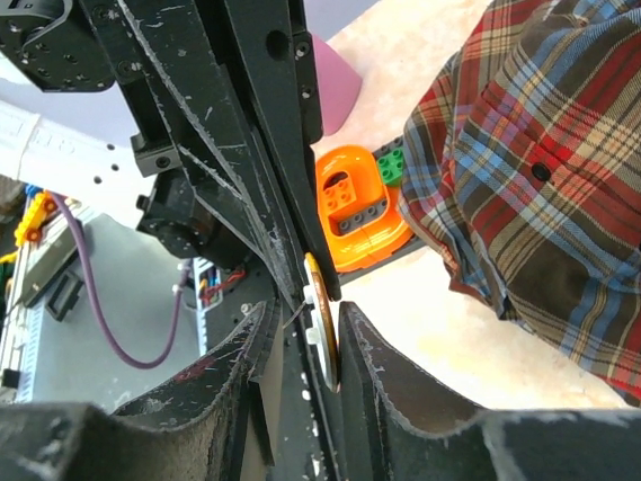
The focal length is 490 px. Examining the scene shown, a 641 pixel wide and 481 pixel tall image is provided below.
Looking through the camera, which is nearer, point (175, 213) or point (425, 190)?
point (425, 190)

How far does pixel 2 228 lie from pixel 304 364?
3.159 meters

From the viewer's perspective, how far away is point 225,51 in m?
0.144

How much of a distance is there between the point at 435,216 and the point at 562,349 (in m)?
0.143

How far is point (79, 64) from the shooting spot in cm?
25.8

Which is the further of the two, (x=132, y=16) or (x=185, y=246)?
(x=185, y=246)

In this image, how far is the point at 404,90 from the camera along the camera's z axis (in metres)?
0.544

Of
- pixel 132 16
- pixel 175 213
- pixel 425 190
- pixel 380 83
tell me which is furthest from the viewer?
pixel 380 83

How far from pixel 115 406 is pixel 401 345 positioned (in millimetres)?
379

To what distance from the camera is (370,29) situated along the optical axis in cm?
62.4

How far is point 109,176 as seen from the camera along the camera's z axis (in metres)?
0.437

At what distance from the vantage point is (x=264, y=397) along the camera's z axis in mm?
121

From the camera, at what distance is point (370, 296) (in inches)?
18.04

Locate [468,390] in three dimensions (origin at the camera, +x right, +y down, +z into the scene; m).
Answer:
(0.113, 0.115, 0.372)

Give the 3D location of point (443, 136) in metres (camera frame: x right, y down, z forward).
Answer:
(0.112, -0.095, 0.448)

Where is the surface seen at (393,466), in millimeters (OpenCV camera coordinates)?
(9, 28, 59)

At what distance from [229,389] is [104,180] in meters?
0.403

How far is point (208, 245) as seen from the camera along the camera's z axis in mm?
508

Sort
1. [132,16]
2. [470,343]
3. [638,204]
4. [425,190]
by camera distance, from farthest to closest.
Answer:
1. [425,190]
2. [470,343]
3. [638,204]
4. [132,16]

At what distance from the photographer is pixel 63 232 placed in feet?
2.728

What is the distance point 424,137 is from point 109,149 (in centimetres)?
28.8

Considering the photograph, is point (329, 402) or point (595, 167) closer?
point (595, 167)

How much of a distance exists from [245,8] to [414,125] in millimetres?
331
